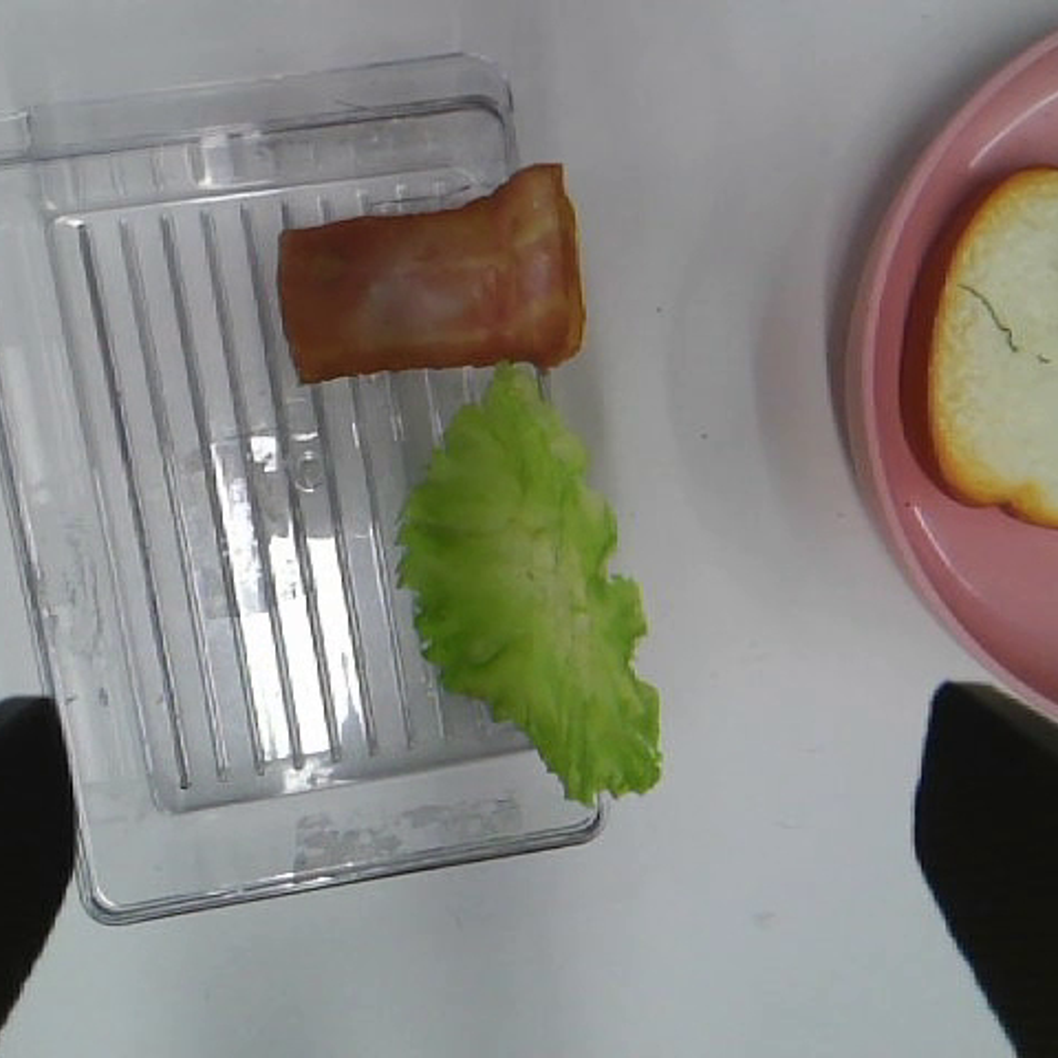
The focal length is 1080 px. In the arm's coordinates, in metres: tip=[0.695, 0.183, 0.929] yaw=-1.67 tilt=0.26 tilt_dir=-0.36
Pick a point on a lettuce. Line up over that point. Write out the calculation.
Lettuce: pixel (521, 583)
Where the gripper would land: (434, 515)
Error right in the picture ~ 0.024 m
Error up in the picture ~ -0.017 m
Picture right, in the arm's axes = (cos(yaw), sin(yaw)) = (cos(-1.67), sin(-1.67)) = (-0.099, -0.995)
Picture up, in the arm's axes = (-sin(yaw), cos(yaw)) = (0.995, -0.099)
Move = error right * picture right + error up * picture up = 0.024 * (-0.099, -0.995) + (-0.017) * (0.995, -0.099) = (-0.019, -0.022) m
Target = tip + move = (0.695, 0.183) + (-0.019, -0.022) = (0.676, 0.161) m
Length of the move = sqrt((-0.019)**2 + (-0.022)**2) = 0.029 m
Lined up already (within 0.02 m)? 0.029 >= 0.02, so no
